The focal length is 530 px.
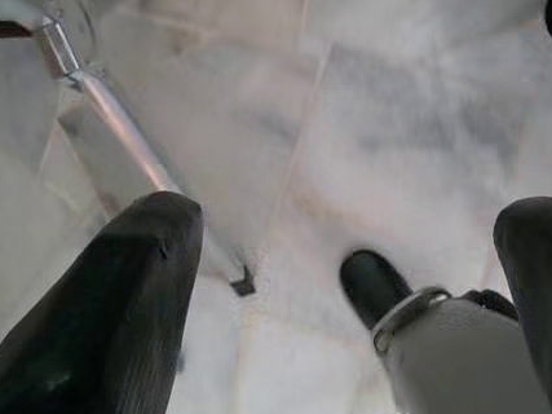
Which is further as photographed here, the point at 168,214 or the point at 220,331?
the point at 220,331

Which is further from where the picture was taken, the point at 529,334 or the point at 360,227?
the point at 360,227

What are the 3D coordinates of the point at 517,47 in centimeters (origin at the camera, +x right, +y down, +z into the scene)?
(30.3, -20.0, 63.0)

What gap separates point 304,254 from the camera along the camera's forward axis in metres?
0.658

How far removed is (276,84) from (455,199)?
0.269 m

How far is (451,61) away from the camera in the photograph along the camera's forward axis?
0.642 meters

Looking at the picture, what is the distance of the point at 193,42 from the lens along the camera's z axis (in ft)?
2.265

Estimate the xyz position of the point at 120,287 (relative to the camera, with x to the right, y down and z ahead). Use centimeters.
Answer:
(-1.9, 1.0, 6.7)

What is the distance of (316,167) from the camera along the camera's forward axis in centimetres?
66.1

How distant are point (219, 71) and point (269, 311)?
1.023 feet

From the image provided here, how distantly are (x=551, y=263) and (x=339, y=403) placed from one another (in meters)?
0.613

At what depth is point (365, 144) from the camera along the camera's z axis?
2.143ft

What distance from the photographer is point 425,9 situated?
0.650 meters

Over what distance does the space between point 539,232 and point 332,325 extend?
58.2 cm

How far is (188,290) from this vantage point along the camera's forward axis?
9.8 centimetres

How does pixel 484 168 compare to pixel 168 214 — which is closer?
pixel 168 214

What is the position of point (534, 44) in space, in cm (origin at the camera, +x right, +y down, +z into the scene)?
(32.3, -20.3, 62.6)

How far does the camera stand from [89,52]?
39.1 centimetres

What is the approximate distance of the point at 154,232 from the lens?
78 millimetres

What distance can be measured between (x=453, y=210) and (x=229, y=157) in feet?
0.944

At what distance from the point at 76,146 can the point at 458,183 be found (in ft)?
1.619
